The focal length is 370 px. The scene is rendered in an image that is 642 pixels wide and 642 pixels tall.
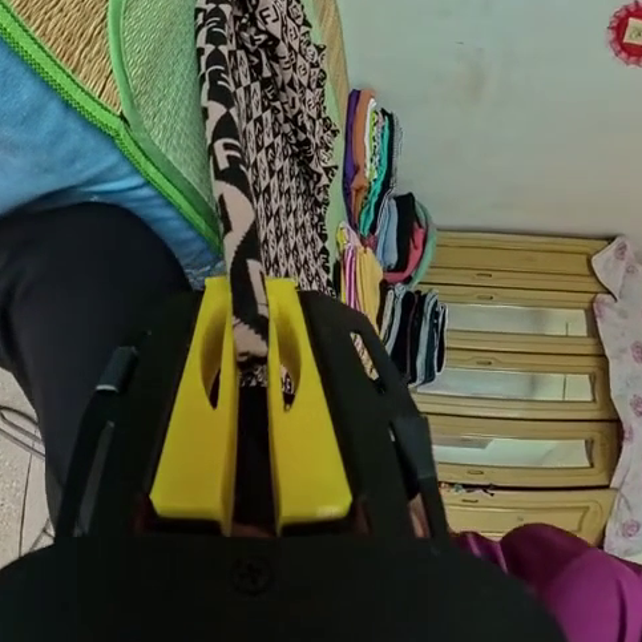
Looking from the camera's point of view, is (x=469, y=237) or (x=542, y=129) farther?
(x=469, y=237)

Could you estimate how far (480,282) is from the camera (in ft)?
7.574

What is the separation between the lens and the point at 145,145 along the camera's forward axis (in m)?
0.238

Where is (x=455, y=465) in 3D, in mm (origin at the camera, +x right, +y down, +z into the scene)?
(842, 881, 2144)

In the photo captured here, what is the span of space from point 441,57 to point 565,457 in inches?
87.75

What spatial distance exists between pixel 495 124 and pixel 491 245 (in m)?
0.997

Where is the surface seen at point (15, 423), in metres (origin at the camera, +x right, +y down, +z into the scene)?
(-0.729, 0.272, 0.684)

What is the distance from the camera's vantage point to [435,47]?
1150mm

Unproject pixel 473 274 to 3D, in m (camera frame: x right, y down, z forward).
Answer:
(1.004, -0.287, 2.329)

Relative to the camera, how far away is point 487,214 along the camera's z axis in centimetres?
225.0

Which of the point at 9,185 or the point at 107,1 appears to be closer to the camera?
the point at 107,1

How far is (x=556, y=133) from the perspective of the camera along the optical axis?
1.460 meters

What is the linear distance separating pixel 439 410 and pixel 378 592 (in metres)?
2.391

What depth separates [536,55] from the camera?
3.559 feet

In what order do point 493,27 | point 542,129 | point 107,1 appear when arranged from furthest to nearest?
point 542,129
point 493,27
point 107,1

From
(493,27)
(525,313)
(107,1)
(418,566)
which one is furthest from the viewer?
(525,313)

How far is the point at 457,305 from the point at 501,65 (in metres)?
1.494

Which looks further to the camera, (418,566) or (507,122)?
(507,122)

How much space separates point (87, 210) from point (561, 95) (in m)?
1.797

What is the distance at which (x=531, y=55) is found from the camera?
42.95 inches

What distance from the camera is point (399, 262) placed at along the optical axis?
76.72 inches

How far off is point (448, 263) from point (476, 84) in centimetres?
125.4

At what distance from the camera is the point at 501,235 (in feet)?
7.749
